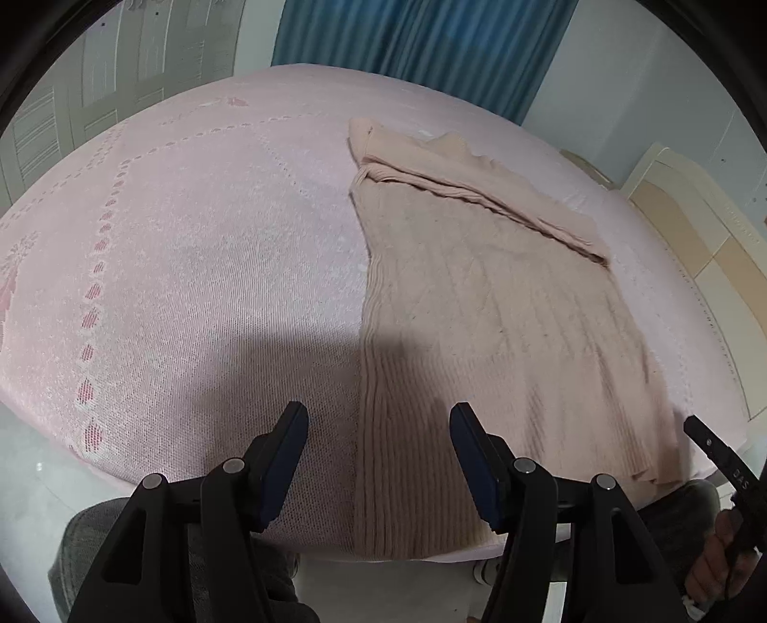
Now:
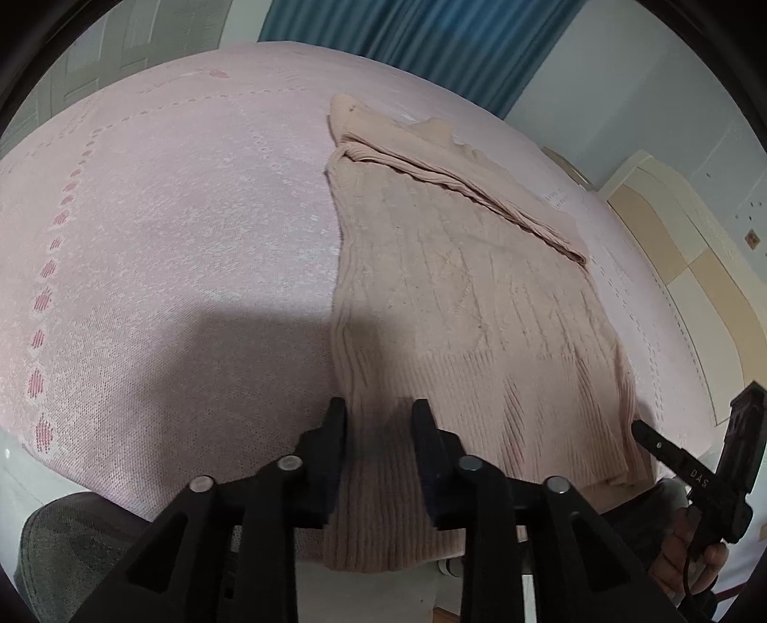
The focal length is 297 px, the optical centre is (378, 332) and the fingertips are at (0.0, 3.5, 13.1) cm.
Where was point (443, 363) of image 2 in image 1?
[467, 367]
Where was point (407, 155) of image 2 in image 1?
[426, 172]
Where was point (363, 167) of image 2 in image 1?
[385, 187]
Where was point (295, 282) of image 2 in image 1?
[328, 298]
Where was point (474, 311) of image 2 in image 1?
[495, 317]
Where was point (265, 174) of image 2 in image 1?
[294, 199]
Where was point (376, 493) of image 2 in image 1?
[402, 486]
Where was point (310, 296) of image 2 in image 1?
[343, 310]
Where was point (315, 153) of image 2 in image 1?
[339, 177]
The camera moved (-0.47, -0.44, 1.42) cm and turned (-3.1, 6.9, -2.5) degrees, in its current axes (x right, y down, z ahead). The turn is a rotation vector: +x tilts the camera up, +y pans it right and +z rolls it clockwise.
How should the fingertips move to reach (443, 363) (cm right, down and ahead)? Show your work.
In image 1: (467, 367)
Lens distortion: small
With the camera's turn undone = (467, 367) rotated by (3.1, -6.9, 2.5) degrees = (428, 353)
Shift in x = 428 - 443 = -15 px
Pixels from centre = 428 - 378 = 50 px
Depth = (focal length * move right - pixels from centre * move ahead) / shift = (297 * (-0.47) - 50 * 1.42) / (-15) = (-139.59 - 71) / (-15) = -210.59 / (-15) = 14.0 cm
Right of the camera = (x - centre x) * depth / focal length = (443 - 378) * 14.0 / 297 = 3.1 cm
Down from the camera = (y - centre y) * depth / focal length = (363 - 332) * 14.0 / 297 = 1.5 cm
From the fingertips = (right, down, depth) - fingertips = (3.1, 1.5, 14.0) - (0.0, 3.5, 13.1) = (3.1, -2.0, 0.9) cm
Would closing now pinch that exact spot? maybe
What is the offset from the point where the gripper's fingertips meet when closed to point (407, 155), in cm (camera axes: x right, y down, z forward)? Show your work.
In image 1: (426, 172)
Lens distortion: too large to triangulate
Estimated depth ≈ 25.3 cm
Right of the camera ≈ 2.8 cm
Down from the camera ≈ -17.4 cm
From the fingertips = (right, down, depth) - fingertips = (2.8, -17.4, 25.3) - (0.0, 3.5, 13.1) = (2.8, -20.9, 12.2) cm
Would closing now pinch that exact spot? no
